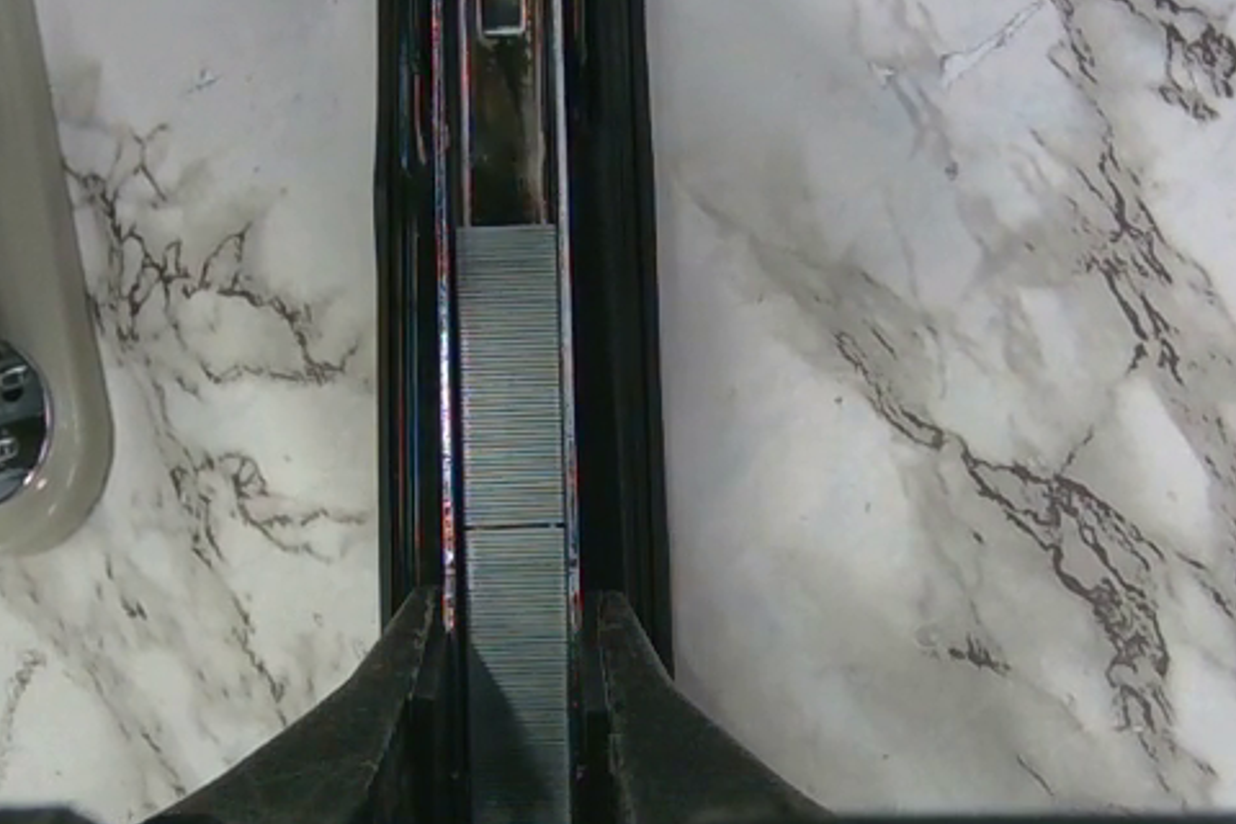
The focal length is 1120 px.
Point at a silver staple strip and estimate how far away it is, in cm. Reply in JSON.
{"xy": [505, 253], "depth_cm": 13.4}
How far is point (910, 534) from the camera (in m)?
0.15
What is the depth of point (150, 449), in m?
0.18
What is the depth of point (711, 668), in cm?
16.1
